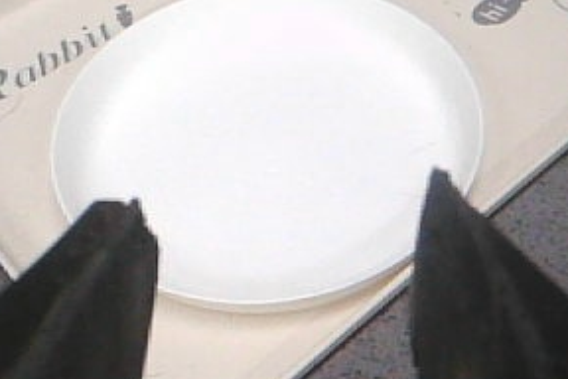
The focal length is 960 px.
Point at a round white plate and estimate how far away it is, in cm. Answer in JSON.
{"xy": [275, 121], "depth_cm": 43.1}
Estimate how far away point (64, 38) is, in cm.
48.9
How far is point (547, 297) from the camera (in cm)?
9.3
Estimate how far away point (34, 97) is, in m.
0.460
